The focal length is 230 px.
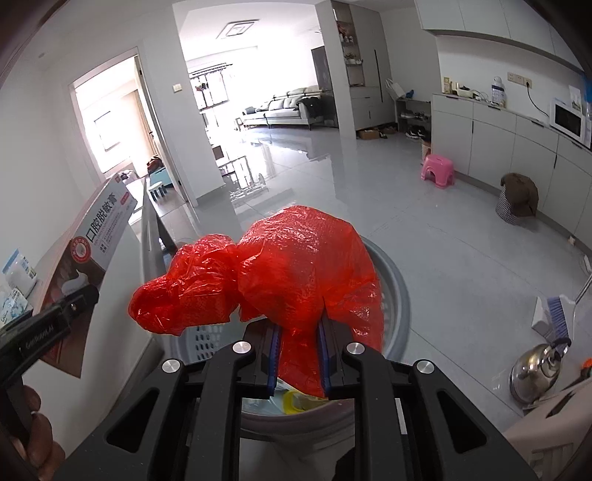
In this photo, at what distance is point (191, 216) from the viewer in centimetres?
214.7

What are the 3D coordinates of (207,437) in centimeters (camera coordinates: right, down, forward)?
(-2.1, 4.4, 3.7)

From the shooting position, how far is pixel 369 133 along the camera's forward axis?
296.4cm

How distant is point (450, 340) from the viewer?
2.531 ft

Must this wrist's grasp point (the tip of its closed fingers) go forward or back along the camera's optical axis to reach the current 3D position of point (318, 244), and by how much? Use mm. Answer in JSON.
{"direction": "back", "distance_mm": 25}

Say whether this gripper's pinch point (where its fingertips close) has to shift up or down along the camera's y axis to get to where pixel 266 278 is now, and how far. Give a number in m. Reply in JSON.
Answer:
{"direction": "up", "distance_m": 0.026}

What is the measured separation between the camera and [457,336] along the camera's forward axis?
770 millimetres

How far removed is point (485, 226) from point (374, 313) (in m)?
1.715

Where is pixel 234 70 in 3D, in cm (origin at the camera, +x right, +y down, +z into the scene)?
(-186.6, -536.5, 492.8)

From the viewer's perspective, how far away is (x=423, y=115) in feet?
8.913

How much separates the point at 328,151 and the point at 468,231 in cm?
215.6

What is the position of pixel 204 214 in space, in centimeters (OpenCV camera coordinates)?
(-92.5, -38.1, 211.8)

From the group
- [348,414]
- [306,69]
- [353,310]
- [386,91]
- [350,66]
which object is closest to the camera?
[353,310]

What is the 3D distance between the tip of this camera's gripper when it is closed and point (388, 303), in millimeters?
139

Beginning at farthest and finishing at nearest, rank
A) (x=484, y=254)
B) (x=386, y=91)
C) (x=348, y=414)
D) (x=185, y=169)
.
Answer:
(x=386, y=91) > (x=185, y=169) > (x=484, y=254) > (x=348, y=414)

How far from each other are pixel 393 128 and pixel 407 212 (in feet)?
8.428

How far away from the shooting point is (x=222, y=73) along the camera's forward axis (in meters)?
4.796

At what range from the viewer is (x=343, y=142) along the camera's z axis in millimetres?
3065

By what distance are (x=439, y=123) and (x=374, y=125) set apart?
72.16 inches

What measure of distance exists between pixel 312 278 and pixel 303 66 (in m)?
5.178

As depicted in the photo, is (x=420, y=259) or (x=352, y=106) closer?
(x=420, y=259)

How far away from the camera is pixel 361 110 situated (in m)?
2.887

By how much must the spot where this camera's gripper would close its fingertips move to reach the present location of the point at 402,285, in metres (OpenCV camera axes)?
(0.105, -0.003, 0.081)

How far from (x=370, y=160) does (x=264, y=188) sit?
1.247 meters

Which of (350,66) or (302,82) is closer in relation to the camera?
(350,66)

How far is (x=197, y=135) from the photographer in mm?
1948
